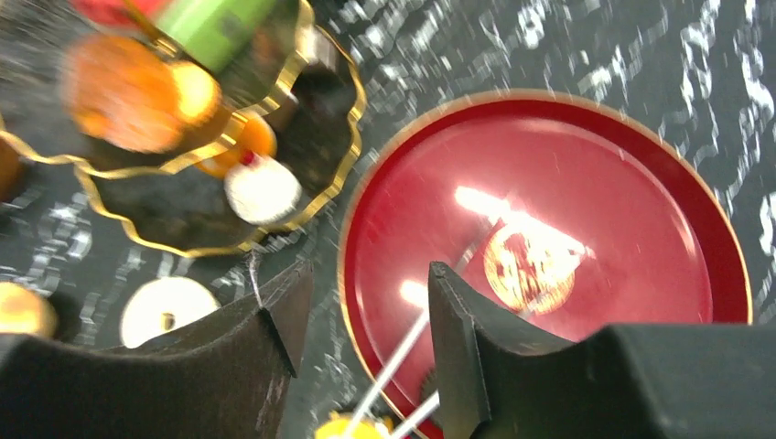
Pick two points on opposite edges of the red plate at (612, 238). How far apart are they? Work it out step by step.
Real size ≈ 29.6 cm
Edges: (340, 247), (712, 195)
Size in the image = √((712 - 340)² + (247 - 195)²) = 376 px
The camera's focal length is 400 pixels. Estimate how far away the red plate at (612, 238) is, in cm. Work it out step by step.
Distance from the camera = focal length · real size / size in the image = 400 · 29.6 / 376 = 31.5 cm
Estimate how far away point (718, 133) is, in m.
0.35
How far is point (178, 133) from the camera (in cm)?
23.1
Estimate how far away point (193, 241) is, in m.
0.32
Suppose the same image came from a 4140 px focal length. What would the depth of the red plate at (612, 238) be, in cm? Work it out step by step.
Distance from the camera = focal length · real size / size in the image = 4140 · 29.6 / 376 = 325.9 cm
